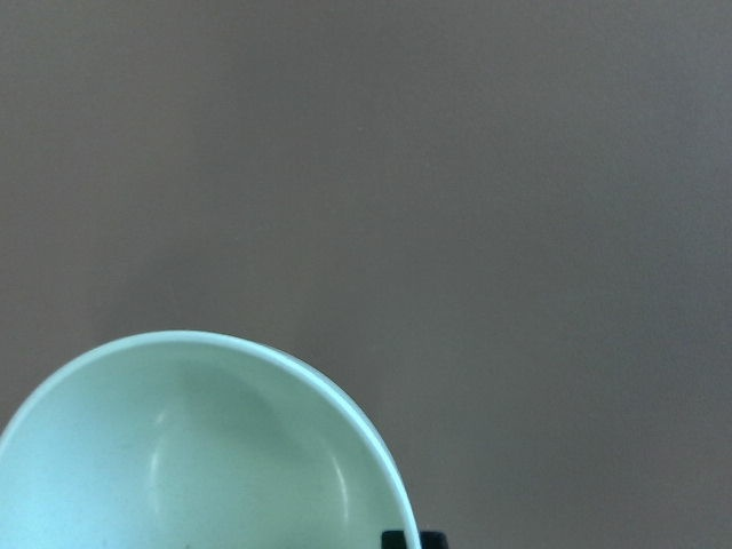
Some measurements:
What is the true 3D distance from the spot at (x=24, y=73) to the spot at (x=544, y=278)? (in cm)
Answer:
It comes to 26.6 centimeters.
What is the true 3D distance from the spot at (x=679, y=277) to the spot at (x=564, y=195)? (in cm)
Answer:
It comes to 4.9 centimeters.
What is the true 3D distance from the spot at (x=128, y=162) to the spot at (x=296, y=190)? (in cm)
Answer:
It comes to 8.6 centimeters.
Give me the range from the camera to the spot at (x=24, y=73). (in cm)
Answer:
Roughly 26.3 centimeters.
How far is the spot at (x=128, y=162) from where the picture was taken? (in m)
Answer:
Estimated at 0.247 meters.
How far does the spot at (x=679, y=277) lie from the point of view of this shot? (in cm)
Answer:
It's about 18.6 centimeters away.
